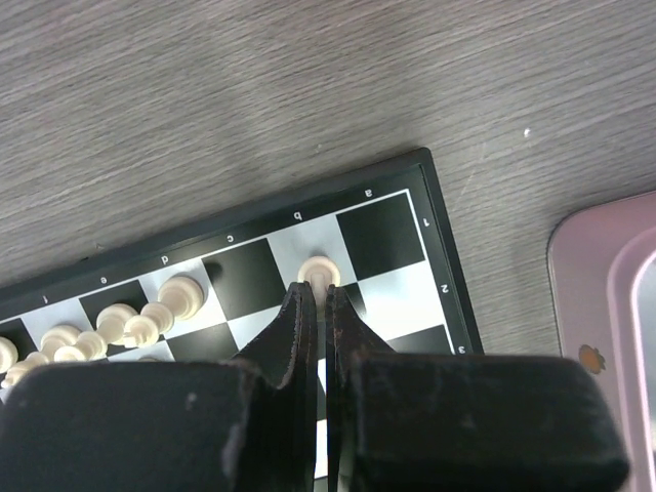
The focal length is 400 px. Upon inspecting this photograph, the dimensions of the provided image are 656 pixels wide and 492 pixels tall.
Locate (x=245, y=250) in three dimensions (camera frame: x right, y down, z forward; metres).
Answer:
(-0.037, 0.001, 0.178)

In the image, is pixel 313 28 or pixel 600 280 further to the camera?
pixel 313 28

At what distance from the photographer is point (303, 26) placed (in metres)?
0.171

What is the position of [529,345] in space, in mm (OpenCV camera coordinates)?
(101, 49, 202)

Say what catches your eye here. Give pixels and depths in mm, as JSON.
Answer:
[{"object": "board", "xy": [384, 231], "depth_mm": 174}]

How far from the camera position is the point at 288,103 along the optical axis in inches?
7.03

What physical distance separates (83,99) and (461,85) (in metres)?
0.170

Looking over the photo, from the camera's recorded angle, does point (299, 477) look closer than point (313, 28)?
Yes

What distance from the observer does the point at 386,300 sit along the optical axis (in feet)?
0.595

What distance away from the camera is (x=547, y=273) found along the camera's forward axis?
193 millimetres

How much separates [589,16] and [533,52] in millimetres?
26

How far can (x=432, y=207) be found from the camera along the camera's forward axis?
0.171 m

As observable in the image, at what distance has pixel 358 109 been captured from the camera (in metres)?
0.178

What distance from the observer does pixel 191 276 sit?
18.1 cm

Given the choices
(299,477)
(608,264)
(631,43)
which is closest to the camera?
(299,477)

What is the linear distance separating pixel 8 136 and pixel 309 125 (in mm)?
141

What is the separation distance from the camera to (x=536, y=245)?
0.623ft

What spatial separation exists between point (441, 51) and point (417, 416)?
0.176 metres
